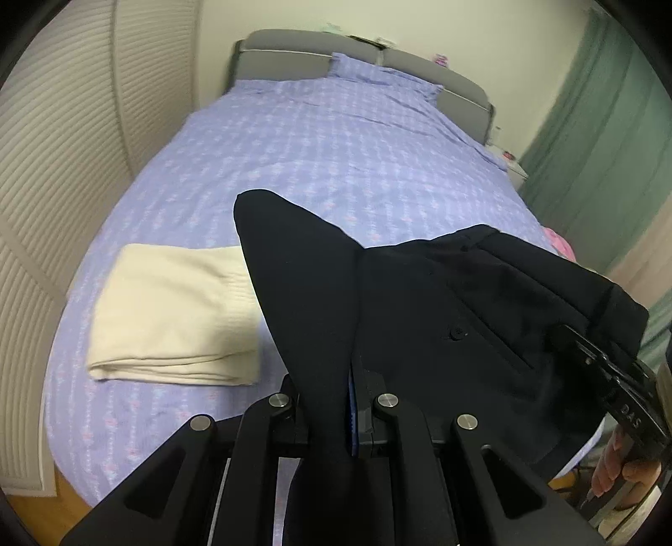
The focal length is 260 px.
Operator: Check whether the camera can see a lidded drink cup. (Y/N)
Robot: N
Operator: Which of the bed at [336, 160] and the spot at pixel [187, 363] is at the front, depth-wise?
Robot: the spot at pixel [187, 363]
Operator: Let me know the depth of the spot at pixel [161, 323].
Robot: 325 millimetres
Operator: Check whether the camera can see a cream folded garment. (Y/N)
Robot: Y
